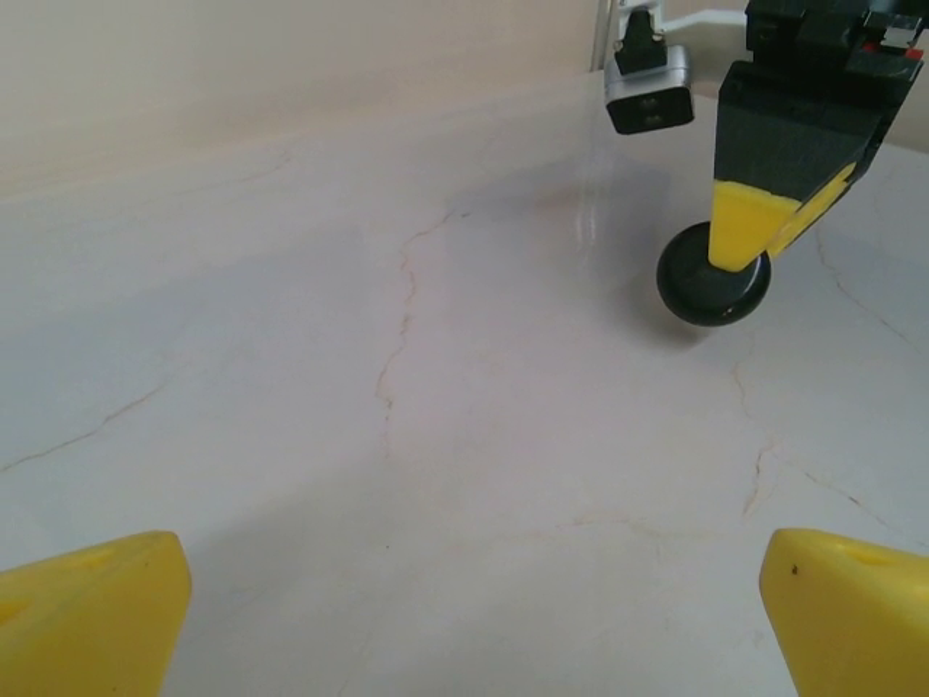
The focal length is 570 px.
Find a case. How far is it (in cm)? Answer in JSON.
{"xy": [711, 283], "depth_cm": 25.8}
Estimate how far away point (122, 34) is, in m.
0.44
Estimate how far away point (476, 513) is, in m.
0.21
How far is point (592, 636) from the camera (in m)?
0.18
